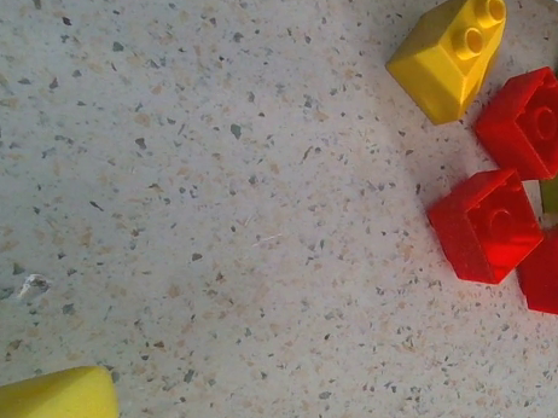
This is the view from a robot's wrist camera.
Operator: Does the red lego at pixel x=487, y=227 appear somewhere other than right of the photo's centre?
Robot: no
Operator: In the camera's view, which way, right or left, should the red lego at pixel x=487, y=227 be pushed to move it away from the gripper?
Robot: right
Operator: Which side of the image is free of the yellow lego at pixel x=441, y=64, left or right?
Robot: left
